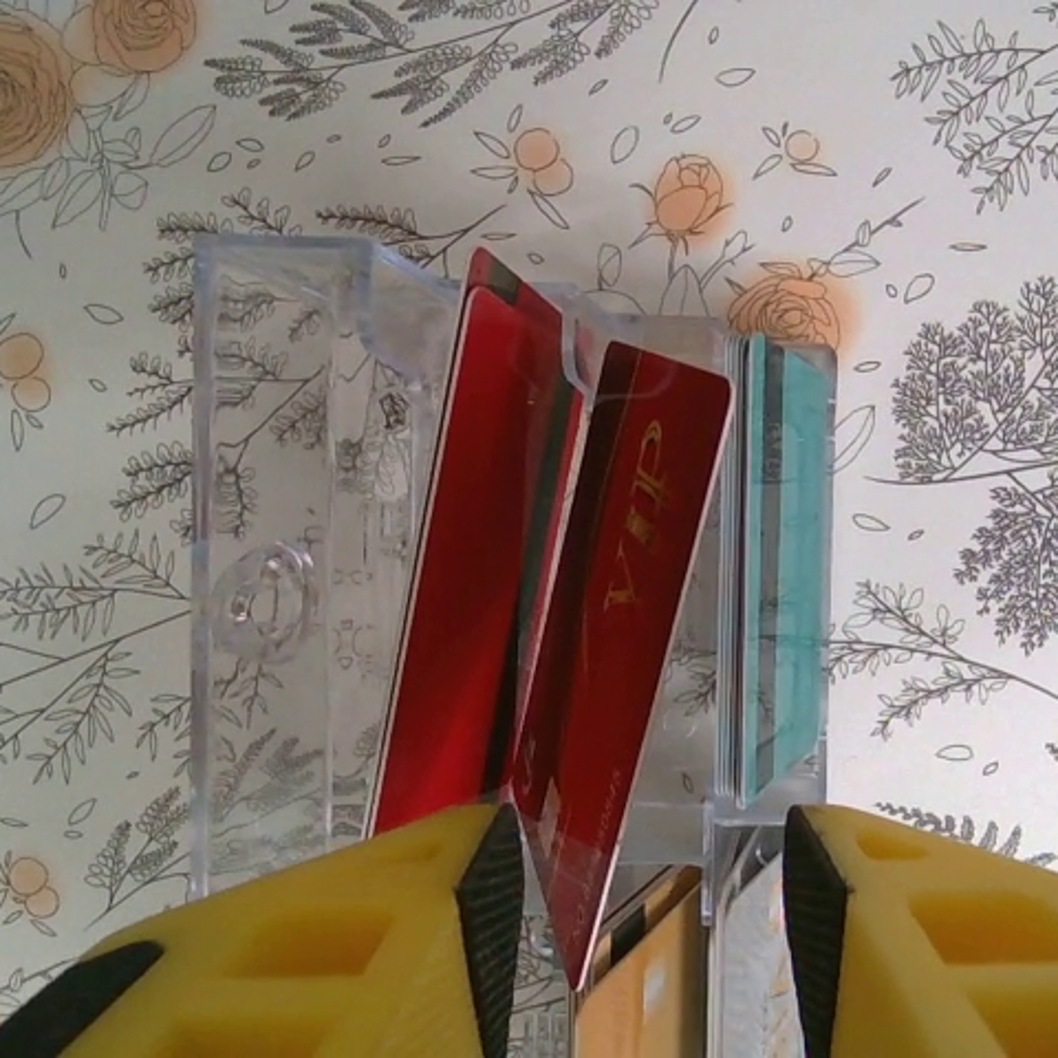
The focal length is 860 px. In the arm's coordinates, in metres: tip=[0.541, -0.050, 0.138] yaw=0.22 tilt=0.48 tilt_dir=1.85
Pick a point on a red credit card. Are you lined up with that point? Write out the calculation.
Red credit card: at (512, 408)
Going straight down, the gripper lands at: (664, 687)
Offset right in the picture ≈ -0.021 m
Offset up in the picture ≈ 0.054 m
Picture right, in the arm's axes = (cos(yaw), sin(yaw)) = (cos(0.22), sin(0.22)) = (0.976, 0.218)
Picture up, in the arm's axes = (-sin(yaw), cos(yaw)) = (-0.218, 0.976)
Move = offset right × picture right + offset up × picture up = -0.021 × (0.976, 0.218) + 0.054 × (-0.218, 0.976) = (-0.032, 0.048) m
Target = tip + move = (0.541, -0.050) + (-0.032, 0.048) = (0.509, -0.002) m
Distance to move = √((-0.032)² + 0.048²) = 0.058 m
Lined up (within 0.02 m)? 0.058 ≥ 0.02, so no
